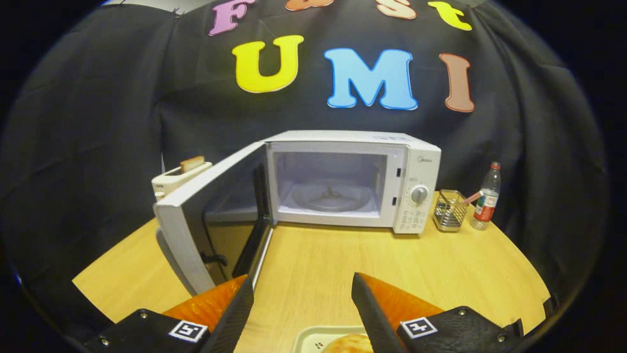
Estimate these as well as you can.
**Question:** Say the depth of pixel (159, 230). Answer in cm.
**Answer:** 15

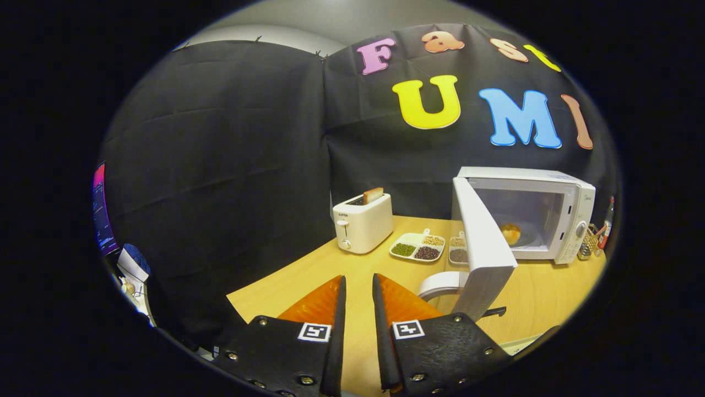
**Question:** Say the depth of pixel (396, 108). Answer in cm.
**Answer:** 71

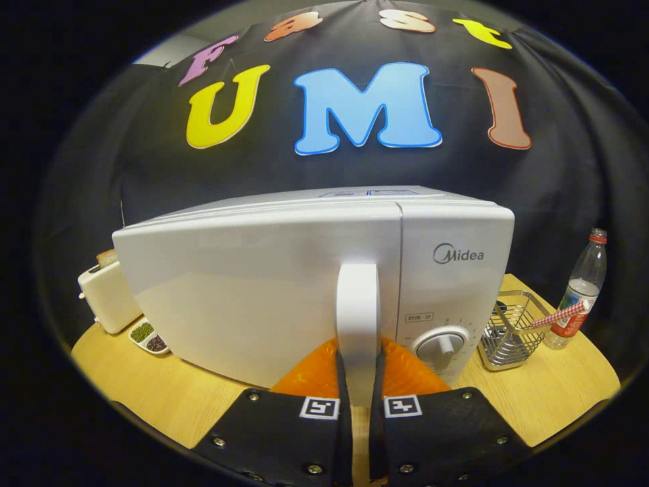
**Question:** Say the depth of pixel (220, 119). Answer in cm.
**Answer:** 50

